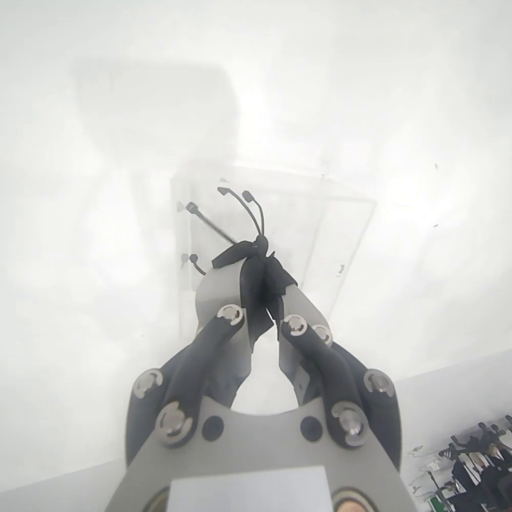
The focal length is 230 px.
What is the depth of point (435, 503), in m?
3.346
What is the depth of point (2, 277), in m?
0.139
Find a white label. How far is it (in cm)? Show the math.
Position in the image: (284, 504)
Endpoints: (168, 502), (331, 502)
Size in pixels = 331 - 168 = 163 px
Physical size: about 3.3 cm
Depth = focal length * physical size / size in pixels = 230 * 3.3 / 163 = 4.7 cm
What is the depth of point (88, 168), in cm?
11.8
